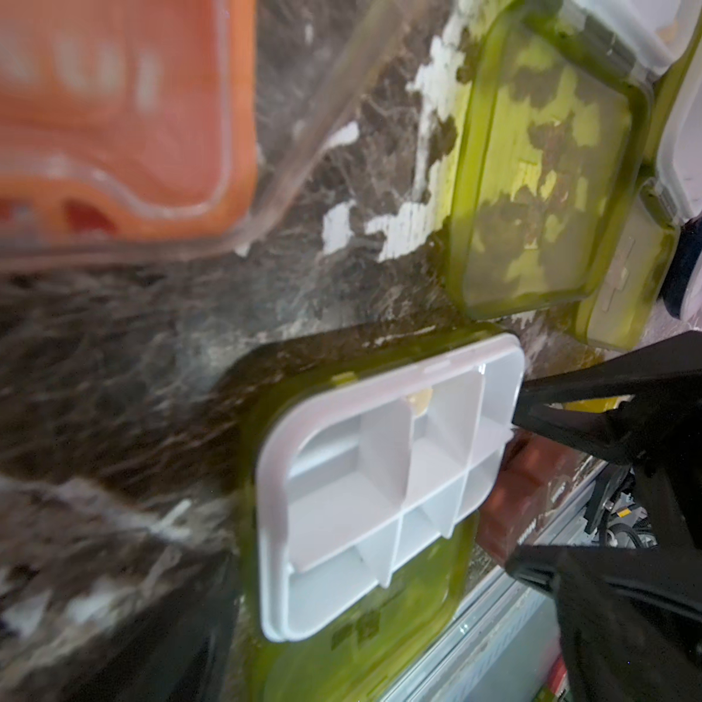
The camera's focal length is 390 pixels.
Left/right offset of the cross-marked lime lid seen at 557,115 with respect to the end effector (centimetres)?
5.0 centimetres to the right

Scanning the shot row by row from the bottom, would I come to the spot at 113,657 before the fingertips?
yep

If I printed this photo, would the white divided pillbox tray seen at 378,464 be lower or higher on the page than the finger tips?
higher

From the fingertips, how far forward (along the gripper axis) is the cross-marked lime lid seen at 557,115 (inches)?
3.0 inches

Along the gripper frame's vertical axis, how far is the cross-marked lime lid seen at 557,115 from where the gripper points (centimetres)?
9.4 centimetres up

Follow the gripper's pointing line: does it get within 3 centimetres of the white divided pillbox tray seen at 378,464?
yep

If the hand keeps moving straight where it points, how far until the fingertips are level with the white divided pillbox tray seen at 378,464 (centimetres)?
1.6 centimetres

